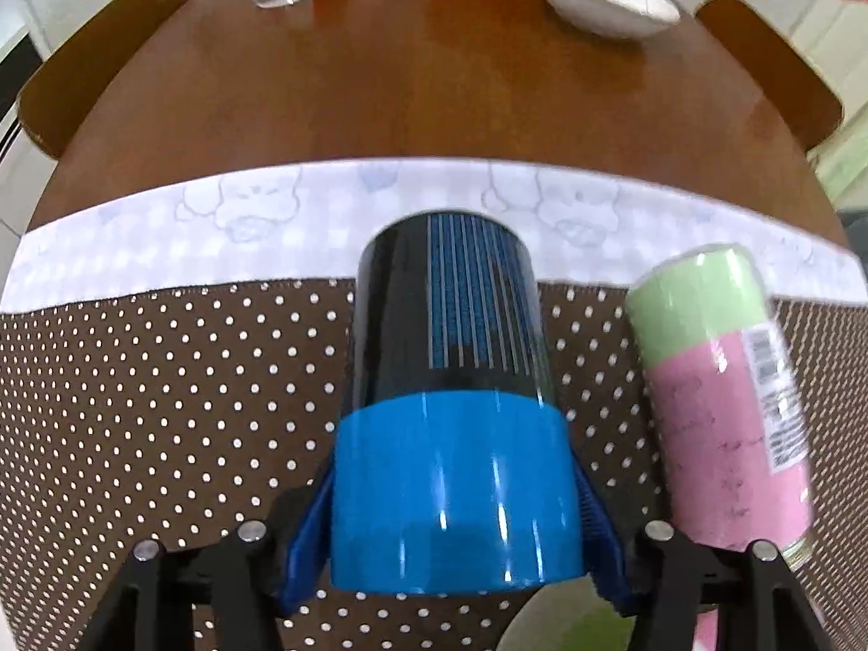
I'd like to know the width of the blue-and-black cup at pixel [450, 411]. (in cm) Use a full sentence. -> The breadth of the blue-and-black cup at pixel [450, 411] is about 5.6 cm.
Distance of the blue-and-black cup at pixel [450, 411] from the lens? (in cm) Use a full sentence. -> The blue-and-black cup at pixel [450, 411] has a depth from the camera of 8.5 cm.
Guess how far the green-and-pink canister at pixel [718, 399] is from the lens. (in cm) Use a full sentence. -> The green-and-pink canister at pixel [718, 399] sits 13.3 cm from the camera.
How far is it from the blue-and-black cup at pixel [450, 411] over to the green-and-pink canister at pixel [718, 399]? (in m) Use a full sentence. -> Between the blue-and-black cup at pixel [450, 411] and the green-and-pink canister at pixel [718, 399], the distance is 0.120 m.
